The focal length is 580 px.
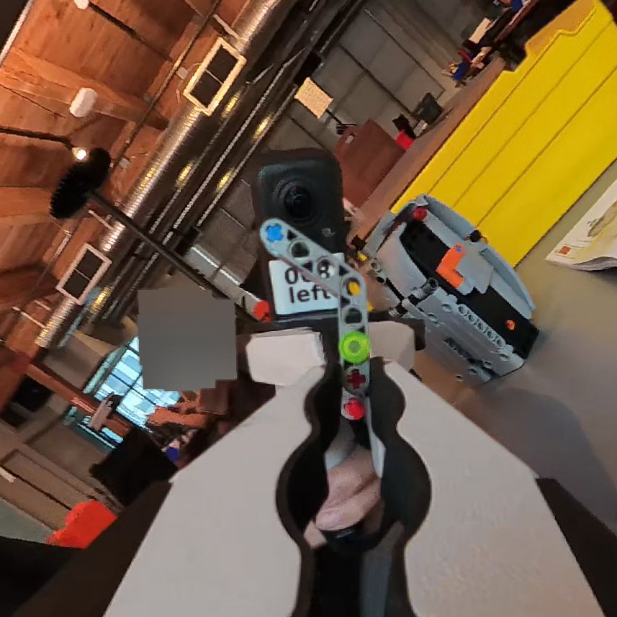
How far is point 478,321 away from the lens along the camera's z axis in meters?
0.354

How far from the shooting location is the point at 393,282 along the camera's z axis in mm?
368

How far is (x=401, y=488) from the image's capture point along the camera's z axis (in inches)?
3.82

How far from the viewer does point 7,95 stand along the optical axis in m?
5.077

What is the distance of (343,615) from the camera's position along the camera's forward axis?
11.42 inches

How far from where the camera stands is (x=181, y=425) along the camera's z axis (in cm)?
412.3

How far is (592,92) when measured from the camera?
472mm
